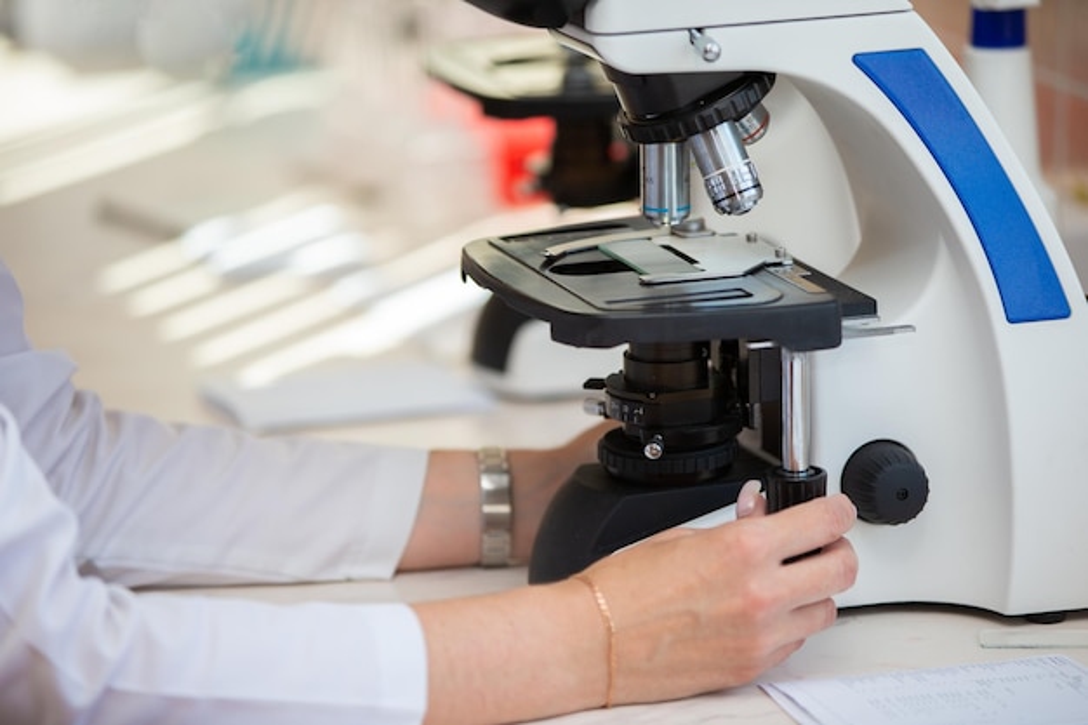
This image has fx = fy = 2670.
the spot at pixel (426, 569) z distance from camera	1.3 m
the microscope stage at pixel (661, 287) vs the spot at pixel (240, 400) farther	the spot at pixel (240, 400)
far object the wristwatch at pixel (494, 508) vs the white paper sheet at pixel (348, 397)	the white paper sheet
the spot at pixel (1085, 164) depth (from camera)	1.7 m
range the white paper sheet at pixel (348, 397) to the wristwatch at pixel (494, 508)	0.3 m
